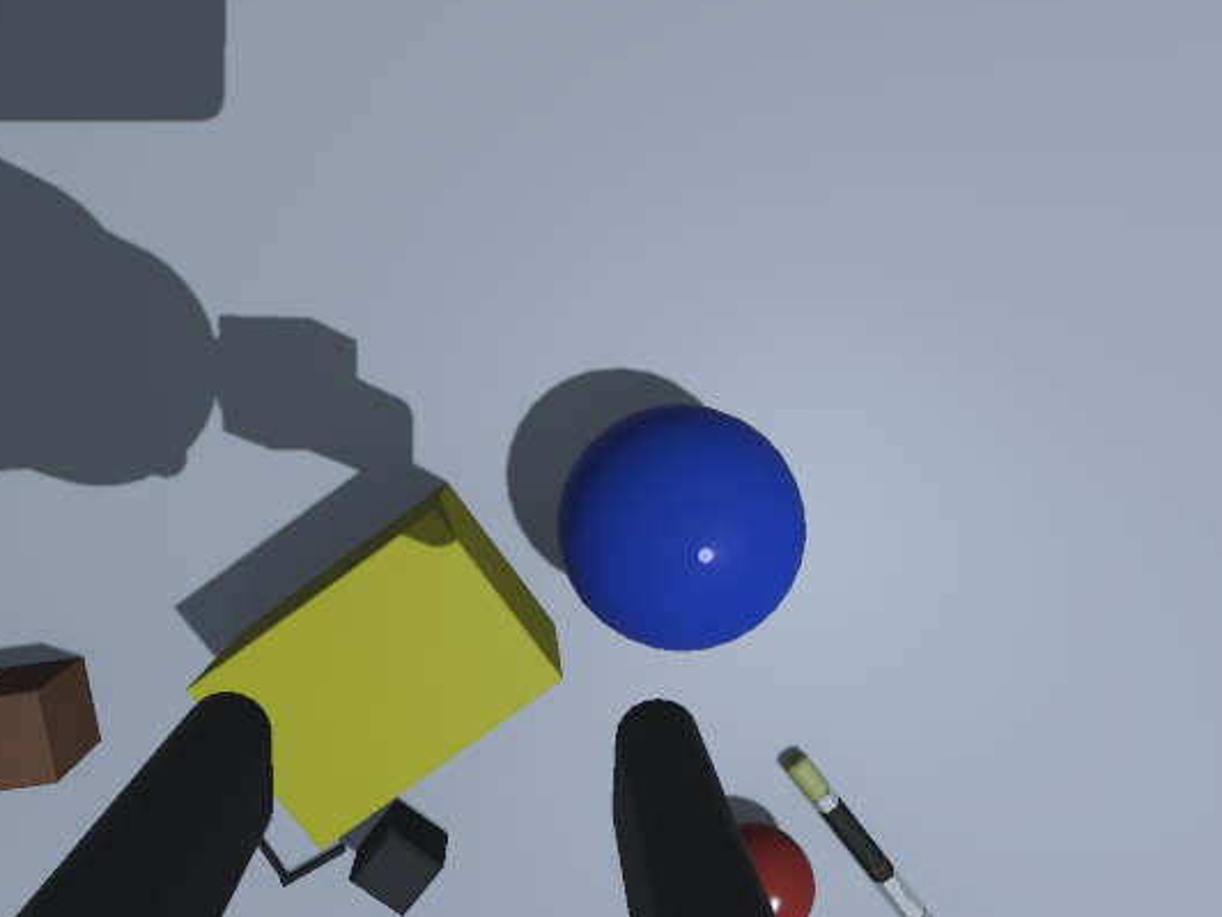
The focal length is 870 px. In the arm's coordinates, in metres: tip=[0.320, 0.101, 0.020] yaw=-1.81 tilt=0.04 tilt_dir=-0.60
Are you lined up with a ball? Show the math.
Ball: pixel (681, 527)
Where the gripper would land: (475, 579)
Error right in the image ≈ 0.049 m
Error up in the image ≈ 0.019 m
Image right, in the arm's axes = (cos(yaw), sin(yaw)) = (cos(-1.81), sin(-1.81)) = (-0.237, -0.972)
Image up, in the arm's axes = (-sin(yaw), cos(yaw)) = (0.972, -0.237)
Move = error right * image right + error up * image up = 0.049 * (-0.237, -0.972) + 0.019 * (0.972, -0.237) = (0.007, -0.052) m
Target = tip + move = (0.320, 0.101) + (0.007, -0.052) = (0.327, 0.049) m
Distance to move = sqrt(0.007^2 + (-0.052)^2) = 0.052 m
Lined up (within 0.02 m)? 0.052 >= 0.02, so no
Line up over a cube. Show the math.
Cube: pixel (400, 858)
Where the gripper would land: (475, 579)
Error right in the image ≈ -0.021 m
Error up in the image ≈ -0.094 m
Image right, in the arm's axes = (cos(yaw), sin(yaw)) = (cos(-1.81), sin(-1.81)) = (-0.237, -0.972)
Image up, in the arm's axes = (-sin(yaw), cos(yaw)) = (0.972, -0.237)
Move = error right * image right + error up * image up = -0.021 * (-0.237, -0.972) + (-0.094) * (0.972, -0.237) = (-0.086, 0.043) m
Target = tip + move = (0.320, 0.101) + (-0.086, 0.043) = (0.234, 0.144) m
Distance to move = sqrt((-0.086)^2 + 0.043^2) = 0.096 m
Lined up before moving (within 0.02 m)? 0.096 >= 0.02, so no
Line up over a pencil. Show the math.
Pencil: pixel (892, 885)
Where the gripper would land: (475, 579)
Error right in the image ≈ 0.136 m
Error up in the image ≈ -0.110 m
Image right, in the arm's axes = (cos(yaw), sin(yaw)) = (cos(-1.81), sin(-1.81)) = (-0.237, -0.972)
Image up, in the arm's axes = (-sin(yaw), cos(yaw)) = (0.972, -0.237)
Move = error right * image right + error up * image up = 0.136 * (-0.237, -0.972) + (-0.110) * (0.972, -0.237) = (-0.139, -0.106) m
Target = tip + move = (0.320, 0.101) + (-0.139, -0.106) = (0.181, -0.005) m
Distance to move = sqrt((-0.139)^2 + (-0.106)^2) = 0.175 m
Lined up before moving (within 0.02 m)? 0.175 >= 0.02, so no
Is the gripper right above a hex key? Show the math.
Hex key: pixel (304, 869)
Where the gripper would land: (475, 579)
Error right in the image ≈ -0.054 m
Error up in the image ≈ -0.109 m
Image right, in the arm's axes = (cos(yaw), sin(yaw)) = (cos(-1.81), sin(-1.81)) = (-0.237, -0.972)
Image up, in the arm's axes = (-sin(yaw), cos(yaw)) = (0.972, -0.237)
Move = error right * image right + error up * image up = -0.054 * (-0.237, -0.972) + (-0.109) * (0.972, -0.237) = (-0.093, 0.078) m
Target = tip + move = (0.320, 0.101) + (-0.093, 0.078) = (0.227, 0.179) m
Distance to move = sqrt((-0.093)^2 + 0.078^2) = 0.121 m
Lined up (within 0.02 m)? 0.121 >= 0.02, so no
